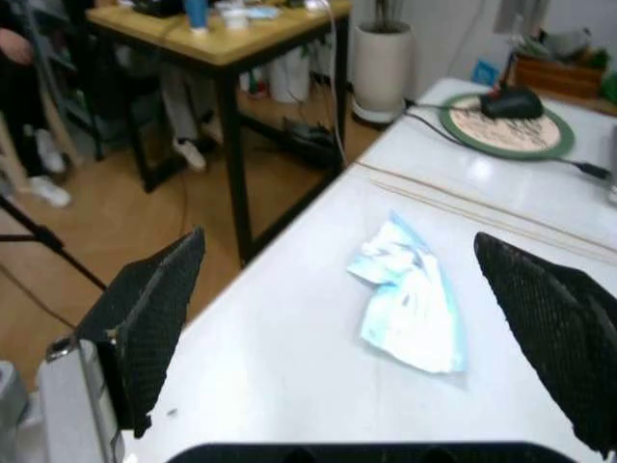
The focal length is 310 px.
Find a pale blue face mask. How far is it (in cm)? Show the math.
Pixel: (412, 322)
Endpoints: (388, 220), (418, 367)
Span in the image = √((418 − 388)² + (367 − 220)²) = 150 px
Physical span ≈ 15.6 cm
Depth = focal length × physical span ÷ span in the image = 310 × 15.6 ÷ 150 = 32.2 cm
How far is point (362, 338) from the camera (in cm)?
29.1
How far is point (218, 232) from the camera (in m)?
1.647
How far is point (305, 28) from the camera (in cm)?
125.2
